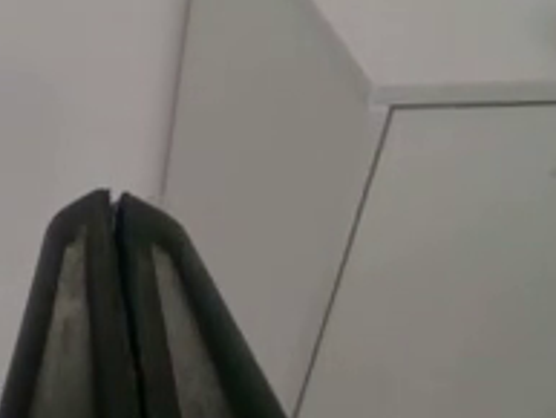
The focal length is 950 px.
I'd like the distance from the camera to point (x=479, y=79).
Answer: 377 millimetres
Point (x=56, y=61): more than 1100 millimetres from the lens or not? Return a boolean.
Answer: false
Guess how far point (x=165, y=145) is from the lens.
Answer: 696 millimetres
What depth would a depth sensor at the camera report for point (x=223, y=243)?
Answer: 563 millimetres
